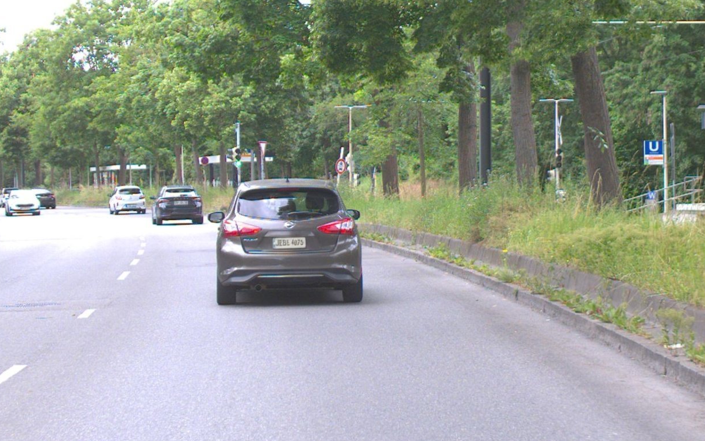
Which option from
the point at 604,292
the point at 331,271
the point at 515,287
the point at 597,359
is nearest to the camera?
the point at 597,359

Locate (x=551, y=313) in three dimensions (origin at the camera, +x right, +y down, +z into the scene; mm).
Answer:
(2238, 1032, 22166)

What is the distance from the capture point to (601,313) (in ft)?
64.0

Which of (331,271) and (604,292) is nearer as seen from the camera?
(604,292)

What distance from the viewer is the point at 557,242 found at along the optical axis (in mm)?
26631

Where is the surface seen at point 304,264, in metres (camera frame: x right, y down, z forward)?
(-0.55, 0.50, 22.62)

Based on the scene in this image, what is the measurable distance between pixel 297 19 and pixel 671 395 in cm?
4477

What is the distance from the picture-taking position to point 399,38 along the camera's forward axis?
45.3 metres

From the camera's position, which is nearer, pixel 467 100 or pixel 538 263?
pixel 538 263

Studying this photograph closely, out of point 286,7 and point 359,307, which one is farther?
point 286,7

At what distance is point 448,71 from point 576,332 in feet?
111

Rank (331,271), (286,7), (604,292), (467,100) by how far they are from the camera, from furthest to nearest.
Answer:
(286,7), (467,100), (331,271), (604,292)

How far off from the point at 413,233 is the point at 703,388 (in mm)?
28496

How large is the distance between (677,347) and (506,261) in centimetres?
1323

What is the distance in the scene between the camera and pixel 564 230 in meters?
26.2

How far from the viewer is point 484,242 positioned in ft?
106

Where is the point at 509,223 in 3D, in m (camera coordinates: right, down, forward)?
(2.39, 0.05, 30.02)

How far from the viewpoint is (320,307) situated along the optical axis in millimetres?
23691

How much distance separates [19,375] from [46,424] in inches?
129

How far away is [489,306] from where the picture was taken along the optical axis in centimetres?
2348

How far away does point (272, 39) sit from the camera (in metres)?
62.3

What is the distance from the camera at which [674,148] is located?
247 ft

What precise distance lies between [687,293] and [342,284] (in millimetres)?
5690
